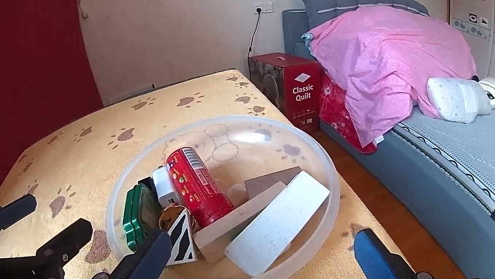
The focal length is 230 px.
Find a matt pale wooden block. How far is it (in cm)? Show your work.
Position in the image: (255, 185)
Edge pixels: (246, 190), (301, 170)
Size in pixels = sqrt((301 - 246)**2 + (190 - 170)**2) = 59 px
Real size ~ 5.8 cm
Distance from the camera = focal length * real size / size in pixels = 230 * 5.8 / 59 = 22.6 cm
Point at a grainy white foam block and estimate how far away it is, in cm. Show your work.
Position in the image: (271, 231)
Edge pixels: (264, 209), (293, 238)
Size in pixels = sqrt((293 - 264)**2 + (238 - 209)**2) = 41 px
Real size ~ 2.9 cm
Distance from the camera = focal length * real size / size in pixels = 230 * 2.9 / 41 = 16.3 cm
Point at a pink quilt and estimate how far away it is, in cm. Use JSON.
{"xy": [382, 54], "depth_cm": 87.1}
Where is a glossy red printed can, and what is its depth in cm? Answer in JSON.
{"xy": [198, 190], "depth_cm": 18.4}
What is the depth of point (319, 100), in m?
1.439
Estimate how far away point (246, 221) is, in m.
0.167
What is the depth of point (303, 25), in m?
1.481
